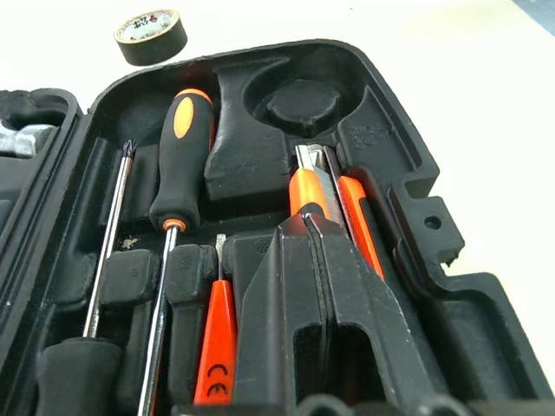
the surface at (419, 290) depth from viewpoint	4.0 inches
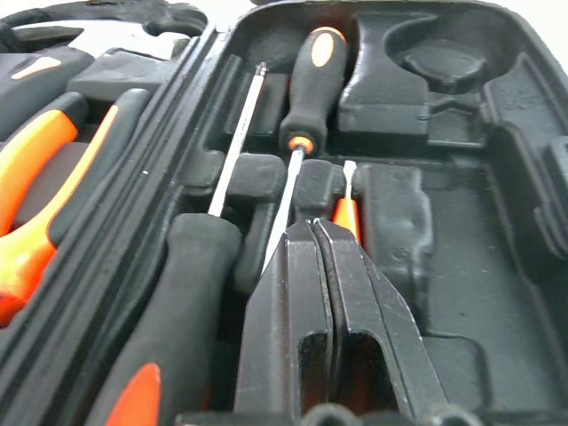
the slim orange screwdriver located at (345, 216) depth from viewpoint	4.5 inches
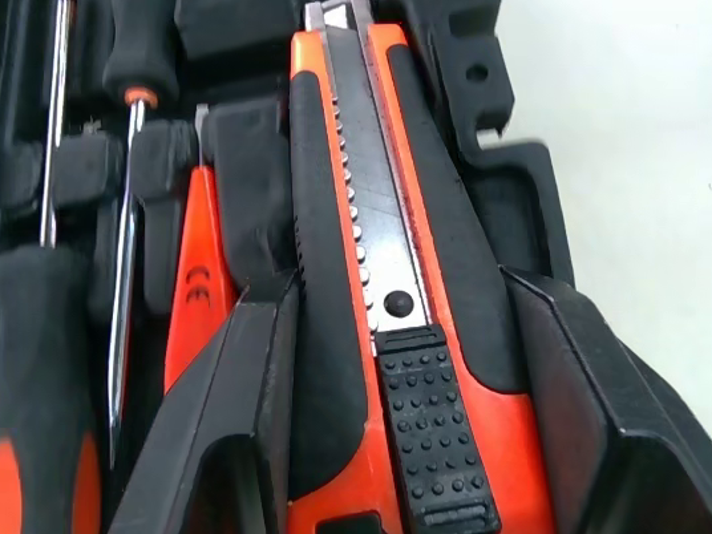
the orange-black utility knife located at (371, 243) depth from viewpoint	4.0 inches
